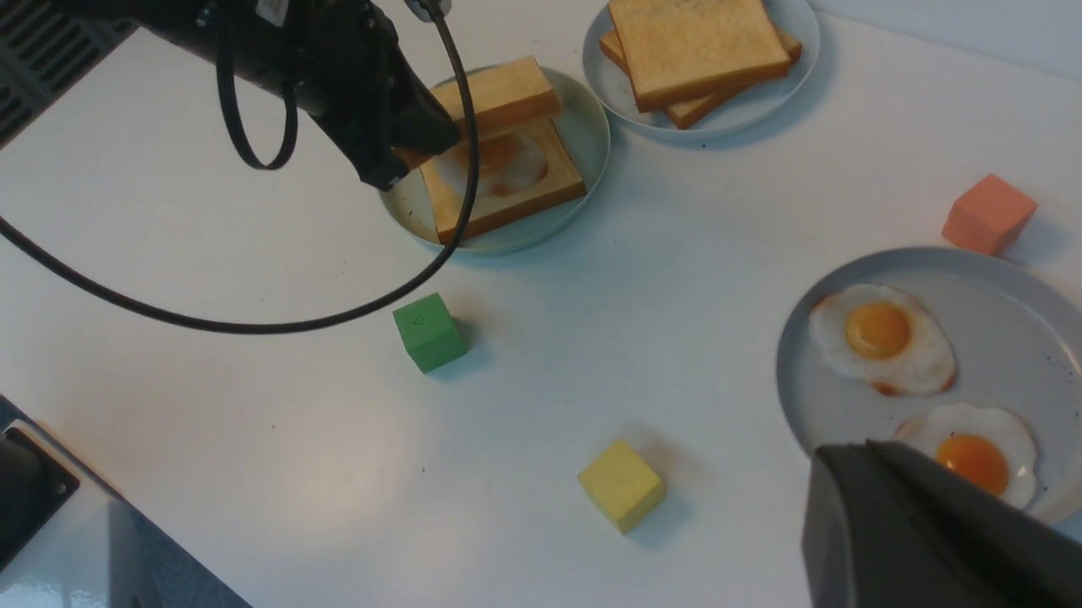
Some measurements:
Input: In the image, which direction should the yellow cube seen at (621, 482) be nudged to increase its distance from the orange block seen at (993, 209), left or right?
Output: left
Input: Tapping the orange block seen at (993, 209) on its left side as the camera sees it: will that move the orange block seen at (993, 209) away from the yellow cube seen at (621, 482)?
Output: yes
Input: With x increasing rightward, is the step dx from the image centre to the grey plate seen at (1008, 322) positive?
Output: yes
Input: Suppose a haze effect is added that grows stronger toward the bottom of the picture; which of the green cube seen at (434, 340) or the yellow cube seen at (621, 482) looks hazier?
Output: the yellow cube
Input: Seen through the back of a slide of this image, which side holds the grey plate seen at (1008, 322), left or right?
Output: left
